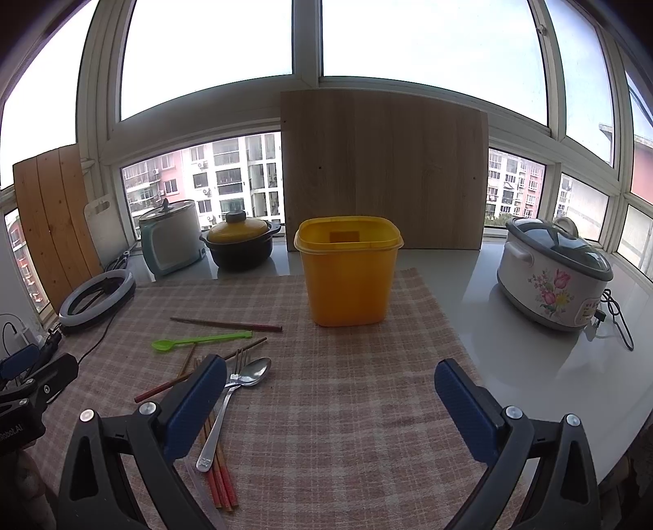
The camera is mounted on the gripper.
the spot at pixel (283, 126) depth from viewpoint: 0.50 m
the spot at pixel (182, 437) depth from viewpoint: 0.06 m
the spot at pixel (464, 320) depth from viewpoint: 0.39 m
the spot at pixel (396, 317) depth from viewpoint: 0.40 m
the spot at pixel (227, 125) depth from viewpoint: 0.52 m
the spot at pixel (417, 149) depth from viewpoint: 0.53 m
